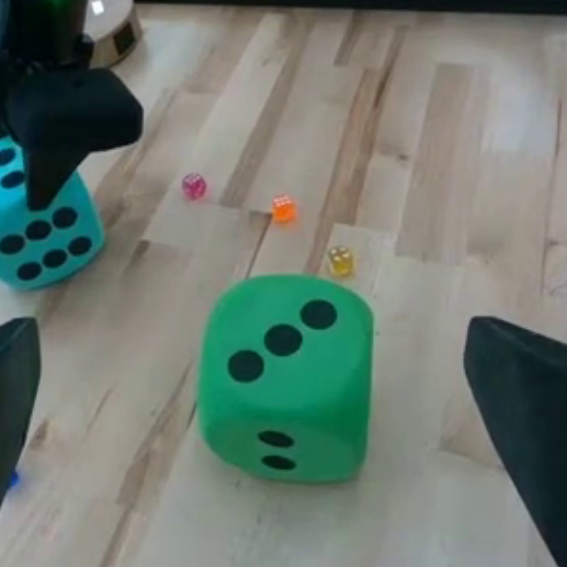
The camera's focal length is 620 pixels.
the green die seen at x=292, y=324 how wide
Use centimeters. Close to 7.6 cm.
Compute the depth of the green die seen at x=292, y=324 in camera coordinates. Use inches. Roughly 11.5 in from the viewpoint.
